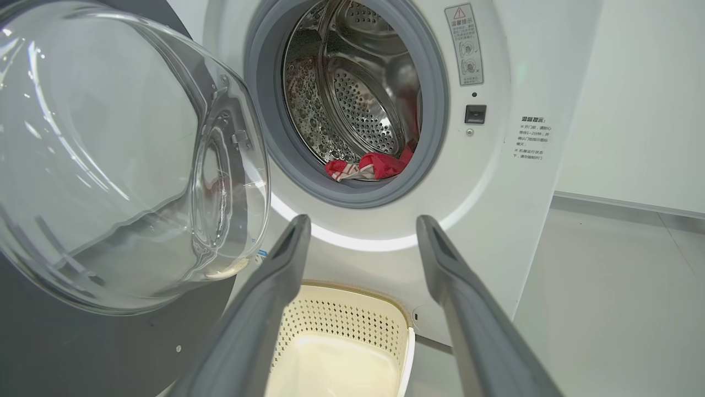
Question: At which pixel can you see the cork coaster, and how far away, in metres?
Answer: No cork coaster in view, so I can't say.

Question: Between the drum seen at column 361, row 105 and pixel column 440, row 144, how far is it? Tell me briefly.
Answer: Approximately 0.412m.

